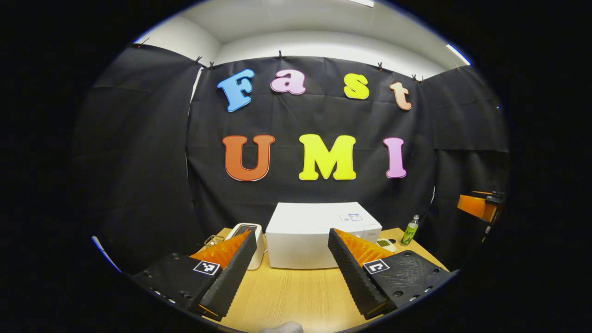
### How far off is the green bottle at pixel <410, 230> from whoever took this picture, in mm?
Close to 481 millimetres.

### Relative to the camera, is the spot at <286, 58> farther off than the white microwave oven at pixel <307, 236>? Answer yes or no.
Yes

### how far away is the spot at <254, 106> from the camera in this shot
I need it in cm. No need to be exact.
77 centimetres.

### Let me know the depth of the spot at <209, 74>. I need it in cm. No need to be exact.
I'd say 73 centimetres.

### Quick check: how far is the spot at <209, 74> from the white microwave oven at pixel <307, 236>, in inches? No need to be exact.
Estimated: 49 inches.

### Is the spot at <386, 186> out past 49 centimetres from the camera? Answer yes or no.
Yes

